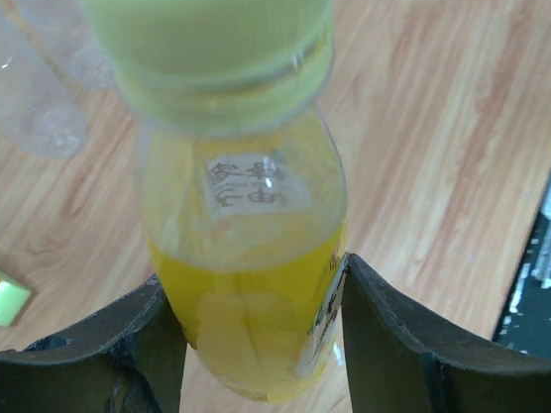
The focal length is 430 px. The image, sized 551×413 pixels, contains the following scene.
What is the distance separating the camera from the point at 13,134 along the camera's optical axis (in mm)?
328

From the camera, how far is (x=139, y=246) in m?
0.36

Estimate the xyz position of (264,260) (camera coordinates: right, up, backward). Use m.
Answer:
(-0.003, -0.013, -0.099)

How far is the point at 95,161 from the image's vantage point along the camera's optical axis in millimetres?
380

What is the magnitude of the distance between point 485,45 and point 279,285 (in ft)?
1.30

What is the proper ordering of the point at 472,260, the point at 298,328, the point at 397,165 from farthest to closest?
the point at 397,165 > the point at 472,260 > the point at 298,328

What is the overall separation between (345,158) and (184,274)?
0.29m

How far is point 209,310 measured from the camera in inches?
4.20

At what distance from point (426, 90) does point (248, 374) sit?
0.34 m

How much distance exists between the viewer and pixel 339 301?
135 millimetres

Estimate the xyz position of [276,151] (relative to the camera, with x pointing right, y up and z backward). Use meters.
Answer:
(0.000, 0.012, -0.093)

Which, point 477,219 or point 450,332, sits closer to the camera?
point 450,332

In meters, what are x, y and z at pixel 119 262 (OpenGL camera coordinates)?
(-0.131, -0.047, -0.357)

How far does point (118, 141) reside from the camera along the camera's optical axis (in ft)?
1.26

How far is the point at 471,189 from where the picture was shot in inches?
14.43

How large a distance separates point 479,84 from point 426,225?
0.476ft

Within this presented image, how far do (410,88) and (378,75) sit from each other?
3.2cm

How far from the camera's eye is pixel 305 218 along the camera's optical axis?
0.330 ft

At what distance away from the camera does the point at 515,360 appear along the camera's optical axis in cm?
6.7

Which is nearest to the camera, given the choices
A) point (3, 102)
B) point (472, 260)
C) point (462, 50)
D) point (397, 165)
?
point (3, 102)

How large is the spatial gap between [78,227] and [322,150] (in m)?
0.32

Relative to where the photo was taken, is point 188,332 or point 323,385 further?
point 323,385

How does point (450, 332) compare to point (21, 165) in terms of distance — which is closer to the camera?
point (450, 332)
